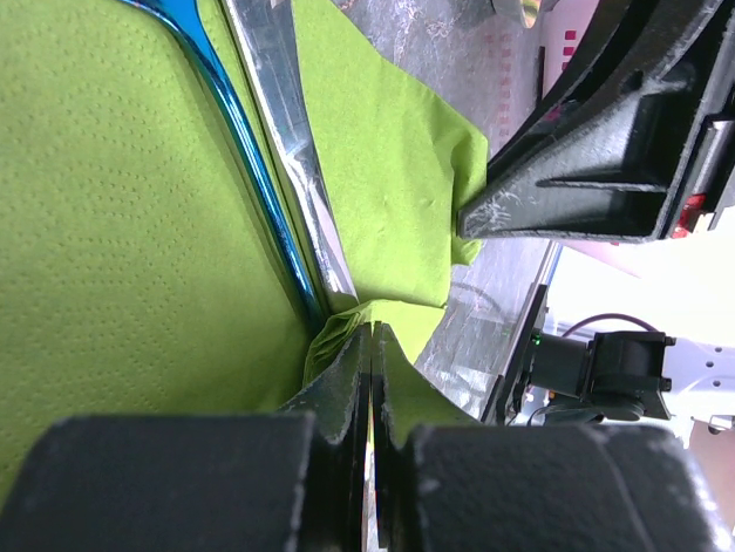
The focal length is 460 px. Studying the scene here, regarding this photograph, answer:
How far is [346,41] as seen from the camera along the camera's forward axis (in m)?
0.13

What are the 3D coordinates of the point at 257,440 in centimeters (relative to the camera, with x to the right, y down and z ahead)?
(-0.8, 1.2, 3.3)

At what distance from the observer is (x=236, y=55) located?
96mm

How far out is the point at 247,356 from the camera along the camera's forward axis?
0.382 feet

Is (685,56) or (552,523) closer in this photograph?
(552,523)

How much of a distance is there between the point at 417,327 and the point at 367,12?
0.395 feet

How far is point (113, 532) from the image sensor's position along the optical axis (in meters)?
0.03

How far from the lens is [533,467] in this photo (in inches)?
1.23

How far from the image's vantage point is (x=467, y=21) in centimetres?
20.7

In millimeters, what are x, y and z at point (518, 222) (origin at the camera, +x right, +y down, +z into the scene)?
(64, -23, 193)

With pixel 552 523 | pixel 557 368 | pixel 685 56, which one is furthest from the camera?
pixel 557 368

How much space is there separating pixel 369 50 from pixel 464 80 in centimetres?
9.5

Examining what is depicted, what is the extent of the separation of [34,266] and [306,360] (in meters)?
0.08

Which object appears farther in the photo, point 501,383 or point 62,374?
point 501,383

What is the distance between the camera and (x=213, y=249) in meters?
0.10

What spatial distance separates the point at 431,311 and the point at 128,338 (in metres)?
0.14

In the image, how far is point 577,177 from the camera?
0.18 meters

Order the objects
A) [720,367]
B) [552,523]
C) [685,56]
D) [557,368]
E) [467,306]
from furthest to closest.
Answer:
[557,368] > [720,367] > [467,306] > [685,56] > [552,523]

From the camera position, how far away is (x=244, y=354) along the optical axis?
11.5cm

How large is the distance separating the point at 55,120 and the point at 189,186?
0.087 ft

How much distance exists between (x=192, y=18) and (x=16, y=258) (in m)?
0.05

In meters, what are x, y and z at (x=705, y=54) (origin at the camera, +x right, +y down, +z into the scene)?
(0.115, -0.075, 0.152)

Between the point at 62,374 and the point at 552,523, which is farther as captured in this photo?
the point at 62,374
